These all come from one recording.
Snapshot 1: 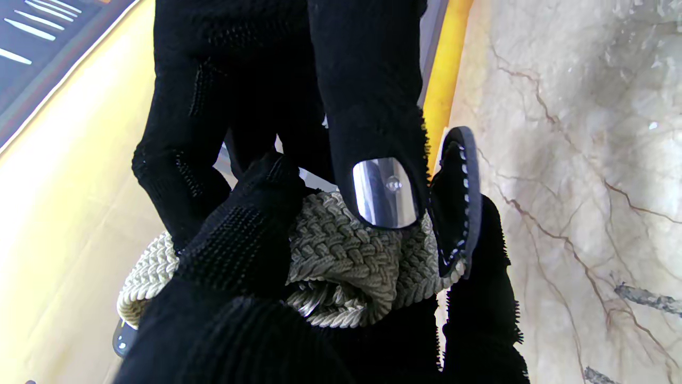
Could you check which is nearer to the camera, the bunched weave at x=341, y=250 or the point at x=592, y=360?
the bunched weave at x=341, y=250
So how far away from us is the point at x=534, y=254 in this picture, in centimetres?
about 25.7 cm
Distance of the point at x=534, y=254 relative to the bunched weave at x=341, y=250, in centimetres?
about 24.2 cm
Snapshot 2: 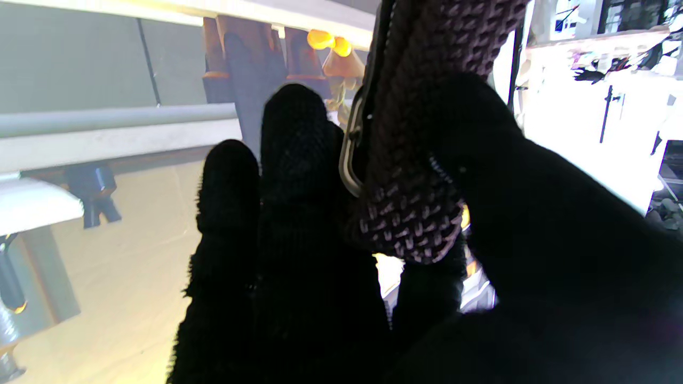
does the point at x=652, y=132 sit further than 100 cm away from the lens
yes
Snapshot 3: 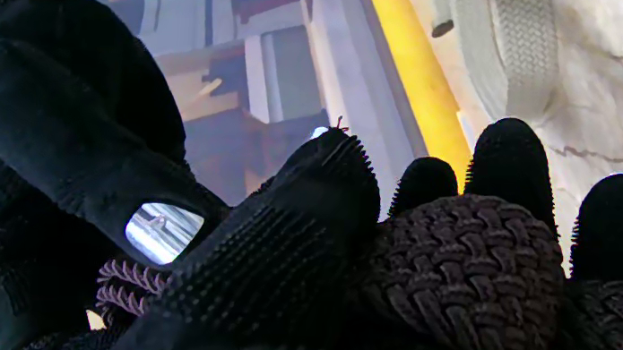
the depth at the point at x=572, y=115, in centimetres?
about 28.9 cm
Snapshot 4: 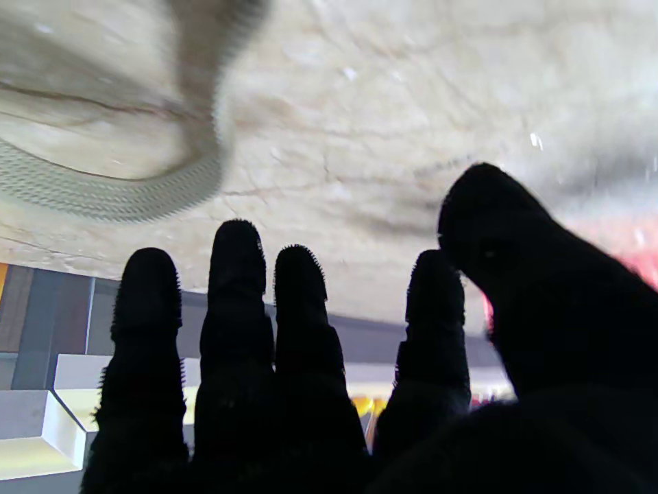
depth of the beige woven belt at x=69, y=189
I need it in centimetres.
about 23.0 cm
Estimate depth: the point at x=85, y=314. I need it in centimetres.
about 36.8 cm
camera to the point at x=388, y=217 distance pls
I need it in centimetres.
about 31.1 cm
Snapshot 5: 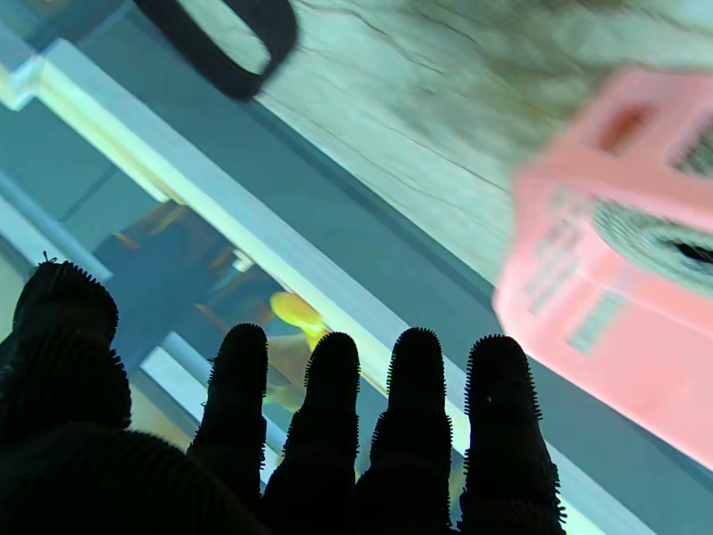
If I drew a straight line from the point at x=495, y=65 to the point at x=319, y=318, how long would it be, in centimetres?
about 25.5 cm
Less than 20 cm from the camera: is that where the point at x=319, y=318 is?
no
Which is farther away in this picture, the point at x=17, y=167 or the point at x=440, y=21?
the point at x=17, y=167
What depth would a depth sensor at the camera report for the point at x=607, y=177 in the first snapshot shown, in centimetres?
about 20.9 cm
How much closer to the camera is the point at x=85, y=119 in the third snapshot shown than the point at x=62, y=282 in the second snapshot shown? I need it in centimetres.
12.9 cm
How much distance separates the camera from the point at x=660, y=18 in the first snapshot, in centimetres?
about 20.4 cm
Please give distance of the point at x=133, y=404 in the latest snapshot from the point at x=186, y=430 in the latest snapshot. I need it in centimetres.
about 5.5 cm
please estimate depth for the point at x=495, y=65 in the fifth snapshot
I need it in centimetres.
about 19.2 cm
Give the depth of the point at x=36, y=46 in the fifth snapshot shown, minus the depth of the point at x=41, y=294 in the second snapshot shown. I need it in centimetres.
17.4 cm
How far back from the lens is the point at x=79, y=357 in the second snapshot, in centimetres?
about 27.1 cm
